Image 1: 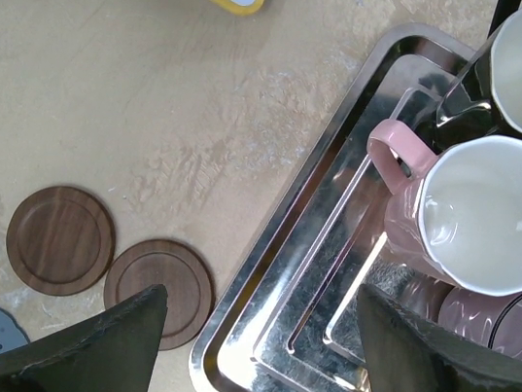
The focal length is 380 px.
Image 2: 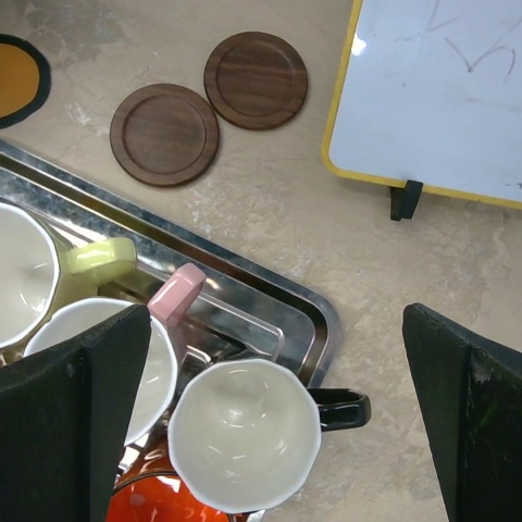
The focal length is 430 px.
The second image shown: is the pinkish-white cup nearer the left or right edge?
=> left
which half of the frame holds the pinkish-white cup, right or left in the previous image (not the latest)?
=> right
